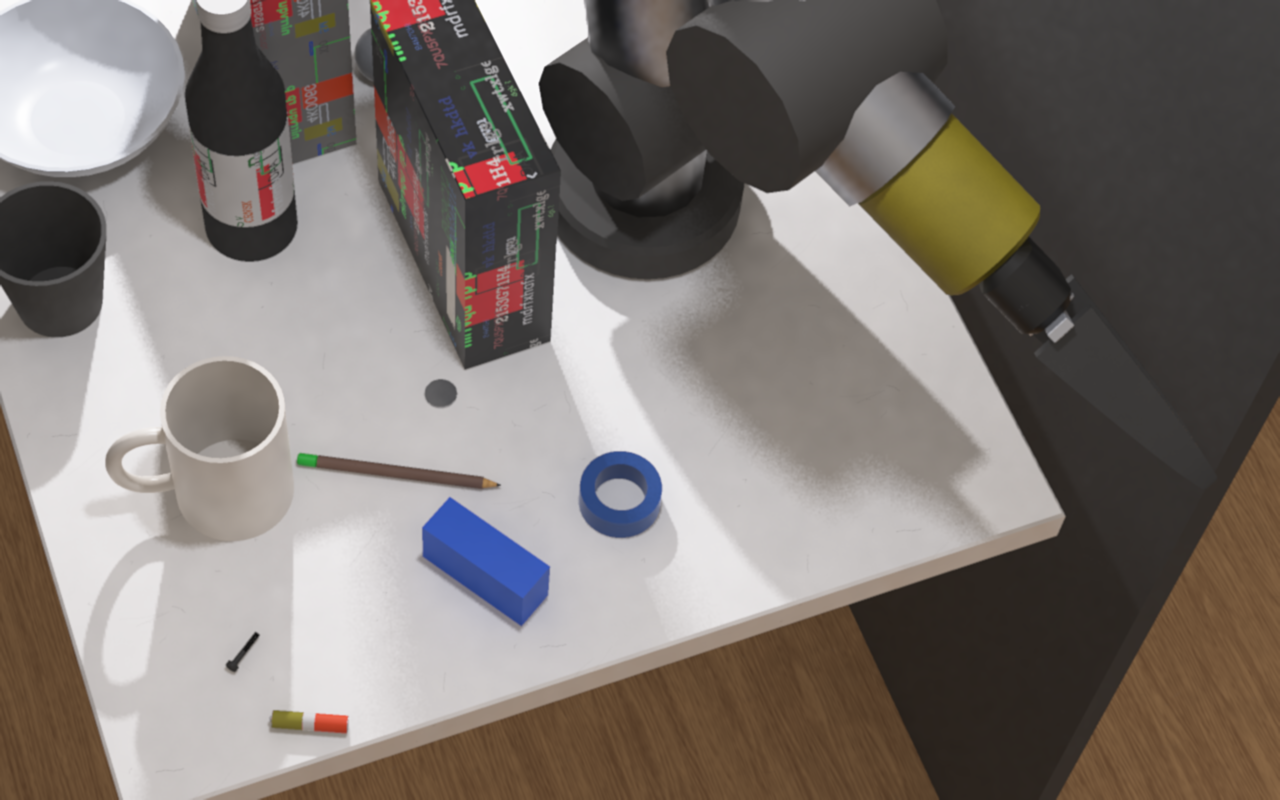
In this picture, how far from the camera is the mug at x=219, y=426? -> Around 1.52 metres.
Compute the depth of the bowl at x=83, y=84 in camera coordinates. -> Around 1.67 metres.
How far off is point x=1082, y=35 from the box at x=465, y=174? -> Around 0.41 metres.
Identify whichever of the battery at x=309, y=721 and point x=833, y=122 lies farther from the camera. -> The battery at x=309, y=721.
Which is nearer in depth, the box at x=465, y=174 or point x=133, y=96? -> The box at x=465, y=174.
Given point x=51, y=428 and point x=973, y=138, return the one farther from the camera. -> Point x=51, y=428.
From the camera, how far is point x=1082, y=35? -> Around 1.56 metres.
